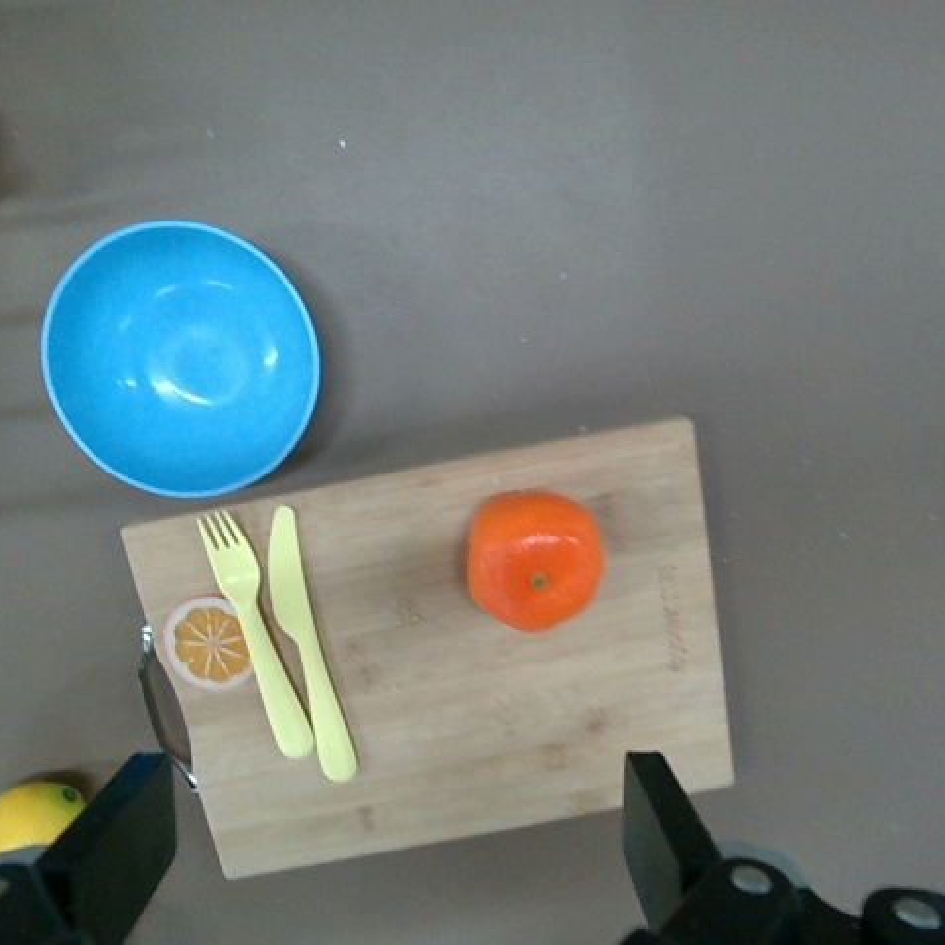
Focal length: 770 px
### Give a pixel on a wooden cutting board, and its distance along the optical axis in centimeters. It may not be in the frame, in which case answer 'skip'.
(443, 731), 46 centimeters

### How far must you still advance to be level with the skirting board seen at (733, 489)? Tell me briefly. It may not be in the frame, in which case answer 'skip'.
skip

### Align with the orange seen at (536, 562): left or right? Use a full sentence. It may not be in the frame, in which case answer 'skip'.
The side of the gripper that the orange seen at (536, 562) is on is the right.

